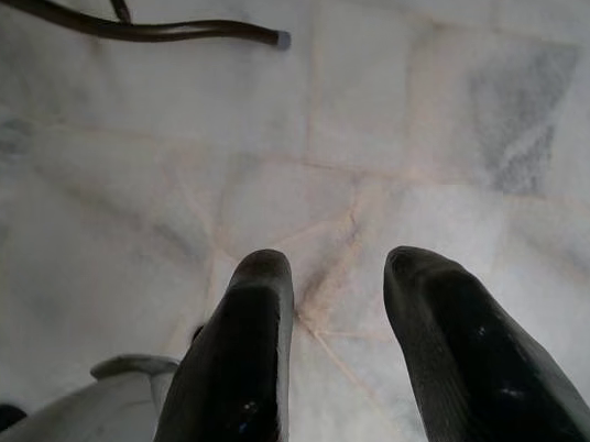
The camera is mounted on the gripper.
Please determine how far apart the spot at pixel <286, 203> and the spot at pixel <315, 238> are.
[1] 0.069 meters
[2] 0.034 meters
[1]
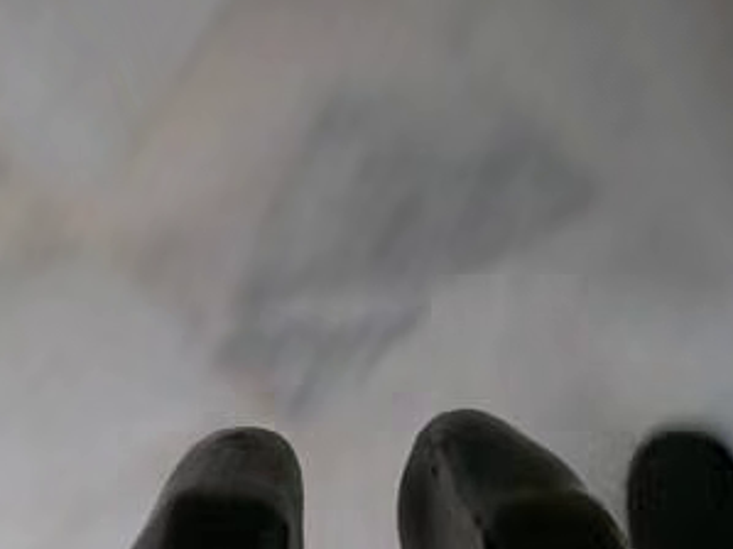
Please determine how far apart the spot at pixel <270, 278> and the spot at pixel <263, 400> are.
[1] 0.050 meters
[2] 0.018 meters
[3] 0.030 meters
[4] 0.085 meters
[4]
